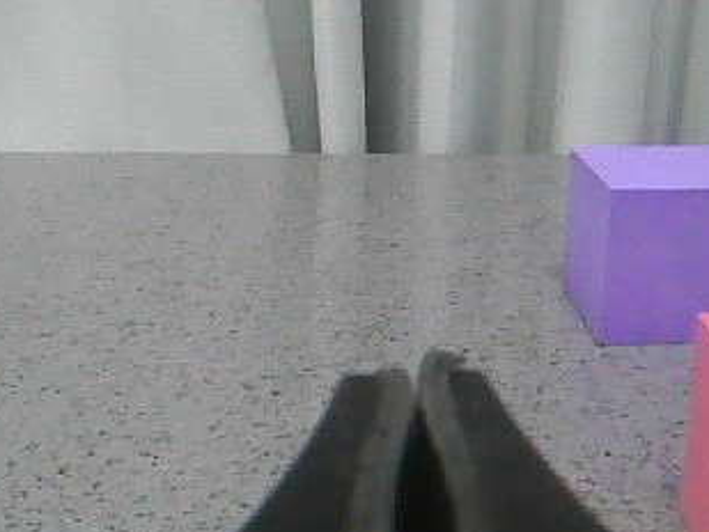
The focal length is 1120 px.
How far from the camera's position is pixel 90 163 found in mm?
638

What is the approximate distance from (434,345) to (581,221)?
3.08 inches

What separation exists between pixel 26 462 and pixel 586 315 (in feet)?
0.677

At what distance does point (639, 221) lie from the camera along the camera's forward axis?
0.391m

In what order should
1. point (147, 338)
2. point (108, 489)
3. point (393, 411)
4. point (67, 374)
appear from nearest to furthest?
point (393, 411), point (108, 489), point (67, 374), point (147, 338)

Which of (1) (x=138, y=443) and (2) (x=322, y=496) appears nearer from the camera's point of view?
(2) (x=322, y=496)

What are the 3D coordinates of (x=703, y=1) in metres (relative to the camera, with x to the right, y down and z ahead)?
(0.212, -0.161, 0.668)

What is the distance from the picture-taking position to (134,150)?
2.179ft

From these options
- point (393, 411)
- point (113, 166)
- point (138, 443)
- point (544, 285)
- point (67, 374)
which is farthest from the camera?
point (113, 166)

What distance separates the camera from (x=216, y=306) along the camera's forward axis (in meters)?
0.445

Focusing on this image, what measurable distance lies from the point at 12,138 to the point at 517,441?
607 millimetres

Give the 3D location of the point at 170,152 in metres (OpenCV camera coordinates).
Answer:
(-0.107, -0.067, 0.662)

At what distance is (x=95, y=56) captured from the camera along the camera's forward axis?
0.645m

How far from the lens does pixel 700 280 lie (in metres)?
0.401

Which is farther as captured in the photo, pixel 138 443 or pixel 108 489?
pixel 138 443

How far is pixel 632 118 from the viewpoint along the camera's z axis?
0.666m

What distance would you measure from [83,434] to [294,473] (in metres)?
0.267

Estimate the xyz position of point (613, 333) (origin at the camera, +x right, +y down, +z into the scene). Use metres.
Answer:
(0.094, 0.025, 0.407)

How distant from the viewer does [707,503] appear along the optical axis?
28.4 centimetres

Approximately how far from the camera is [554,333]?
0.417m

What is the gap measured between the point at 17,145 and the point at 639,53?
369mm

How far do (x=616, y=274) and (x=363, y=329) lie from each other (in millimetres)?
95

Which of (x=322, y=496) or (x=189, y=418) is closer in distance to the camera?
(x=322, y=496)
